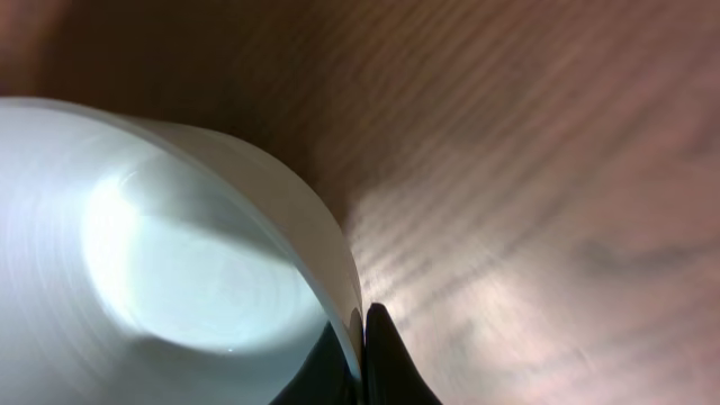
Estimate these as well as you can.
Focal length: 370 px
[request] From the viewpoint of this shot, is point column 633, row 19 under 50 millimetres away?
[reply] No
[request] What's the camera's distance to the bowl at column 170, row 246?
[reply] 125 millimetres
[request] Give the depth of point column 461, row 329 relative to the camera.
[reply] 147 millimetres
